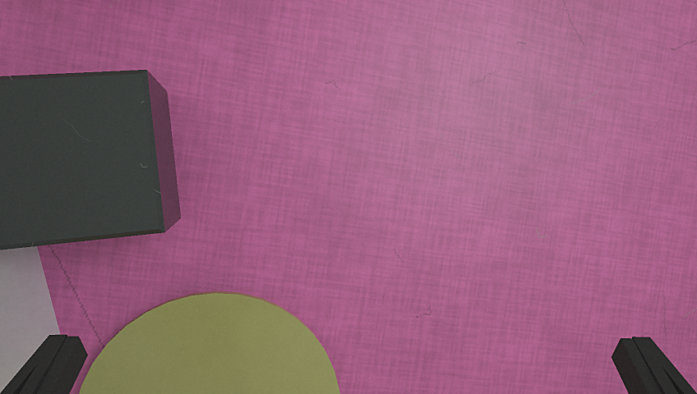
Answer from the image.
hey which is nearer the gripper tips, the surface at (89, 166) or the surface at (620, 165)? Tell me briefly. Nearer: the surface at (89, 166)
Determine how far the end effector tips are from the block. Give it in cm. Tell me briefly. It measures 10.2 centimetres.
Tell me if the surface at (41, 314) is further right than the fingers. no
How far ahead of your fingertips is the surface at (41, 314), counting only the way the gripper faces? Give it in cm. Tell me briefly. Approx. 6.2 centimetres.
